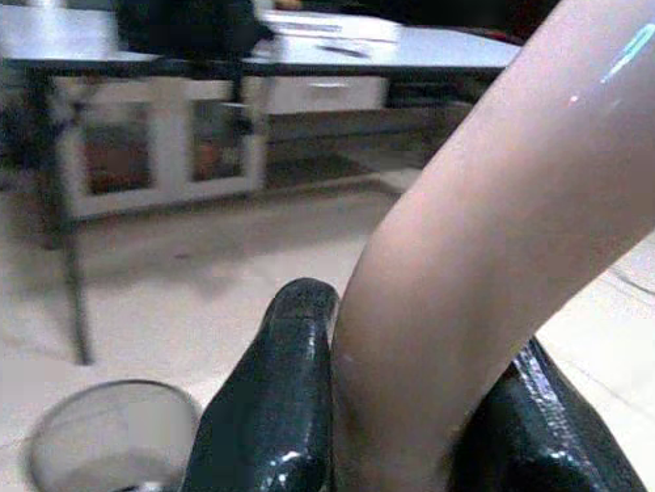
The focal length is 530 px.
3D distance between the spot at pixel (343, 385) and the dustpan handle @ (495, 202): 3 centimeters
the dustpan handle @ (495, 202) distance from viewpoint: 6 centimeters
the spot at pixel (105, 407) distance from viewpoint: 77 centimeters
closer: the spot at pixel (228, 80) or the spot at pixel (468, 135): the spot at pixel (468, 135)
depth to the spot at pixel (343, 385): 7 centimeters
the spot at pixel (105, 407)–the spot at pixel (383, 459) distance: 80 centimeters
